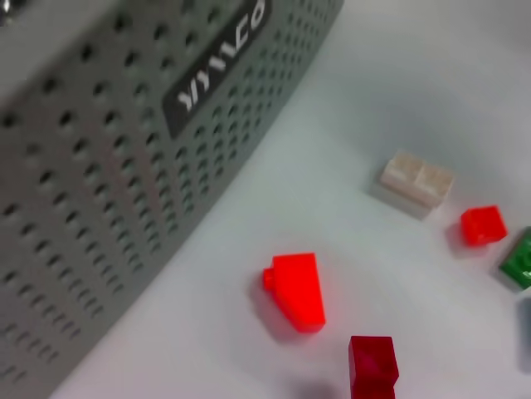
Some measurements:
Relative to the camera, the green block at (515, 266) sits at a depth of 23.5cm.
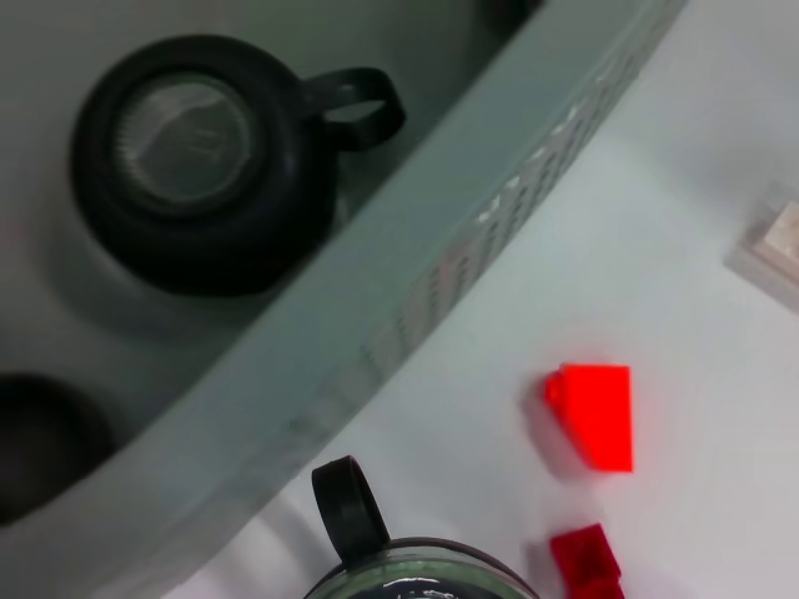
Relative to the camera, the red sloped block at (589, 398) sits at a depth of 22.4cm.
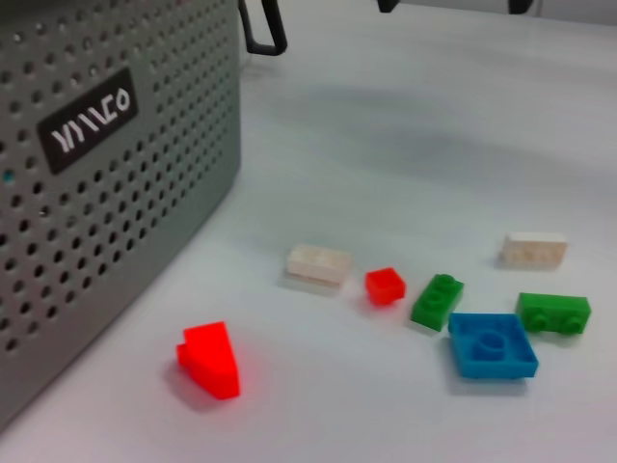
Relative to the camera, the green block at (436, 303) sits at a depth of 28.1cm.
